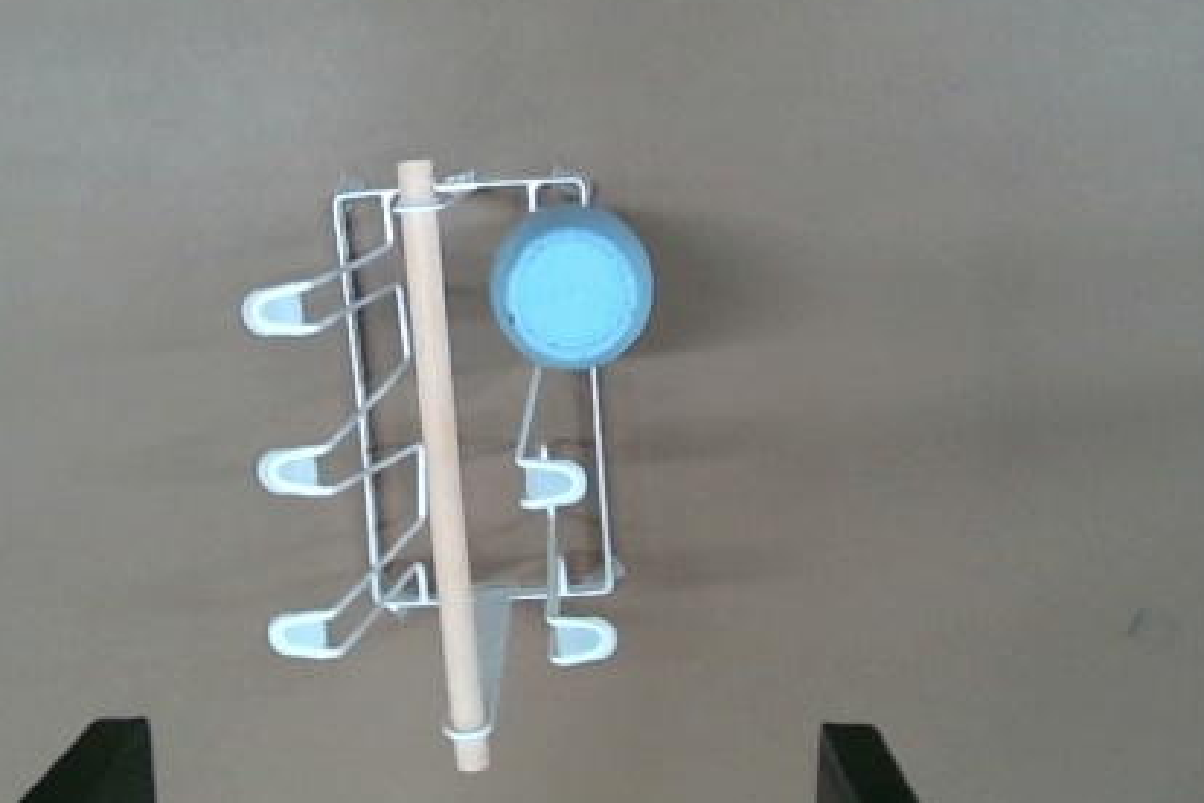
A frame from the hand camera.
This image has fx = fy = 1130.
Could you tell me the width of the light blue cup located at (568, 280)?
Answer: Roughly 6.4 centimetres
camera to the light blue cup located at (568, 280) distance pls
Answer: Roughly 44.1 centimetres
